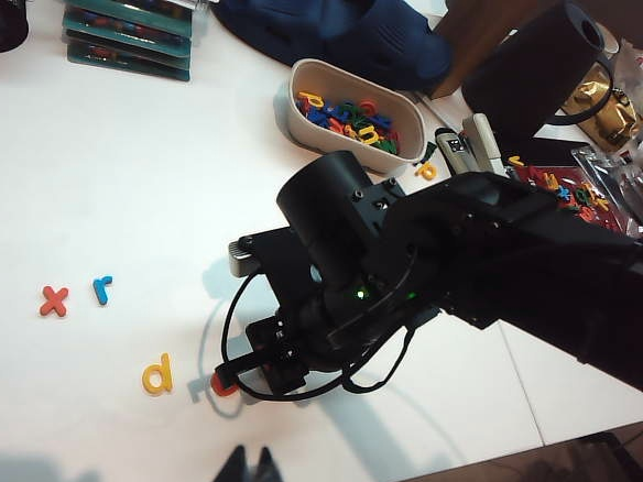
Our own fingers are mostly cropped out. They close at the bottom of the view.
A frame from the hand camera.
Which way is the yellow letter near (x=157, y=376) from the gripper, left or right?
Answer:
left
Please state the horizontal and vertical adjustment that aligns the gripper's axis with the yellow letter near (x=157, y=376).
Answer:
left 11.4 centimeters and down 20.9 centimeters
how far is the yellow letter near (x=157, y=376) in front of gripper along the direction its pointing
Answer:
approximately 26.0 centimeters
